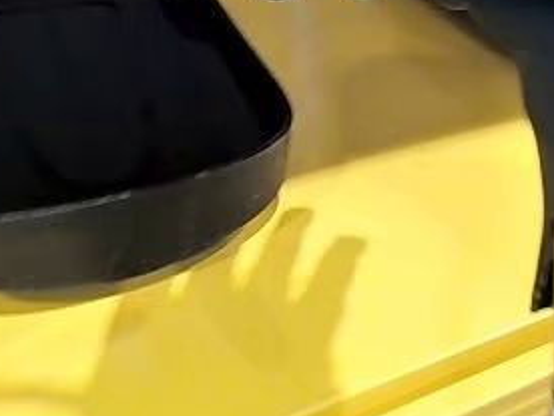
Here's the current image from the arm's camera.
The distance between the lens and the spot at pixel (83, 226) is 19.1 cm.
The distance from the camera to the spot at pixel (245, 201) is 22.7 cm.
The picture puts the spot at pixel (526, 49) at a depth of 6.3 cm.
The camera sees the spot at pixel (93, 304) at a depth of 21.6 cm.
